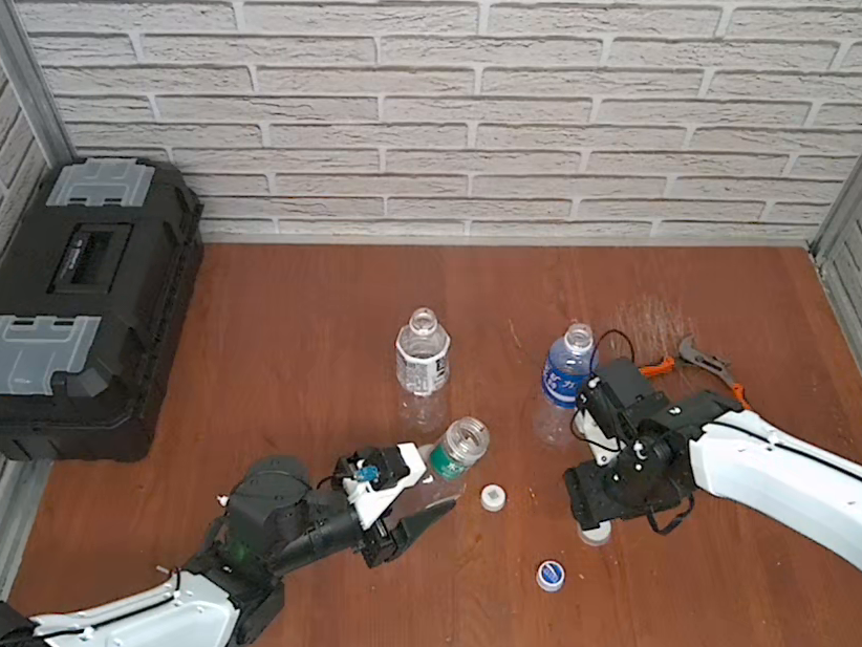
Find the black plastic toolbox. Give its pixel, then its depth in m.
(68, 349), 0.869 m
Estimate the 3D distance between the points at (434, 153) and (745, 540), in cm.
67.8
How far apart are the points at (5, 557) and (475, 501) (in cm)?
57.8
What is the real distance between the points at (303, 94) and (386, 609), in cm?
68.3
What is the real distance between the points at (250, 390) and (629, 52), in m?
0.680
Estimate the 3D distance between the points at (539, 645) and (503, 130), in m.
0.695
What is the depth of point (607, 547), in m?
0.914
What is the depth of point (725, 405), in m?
0.646
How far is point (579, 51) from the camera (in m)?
1.015
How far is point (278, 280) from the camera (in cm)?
118.1
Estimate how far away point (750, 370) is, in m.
1.079
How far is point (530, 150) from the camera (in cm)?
114.0
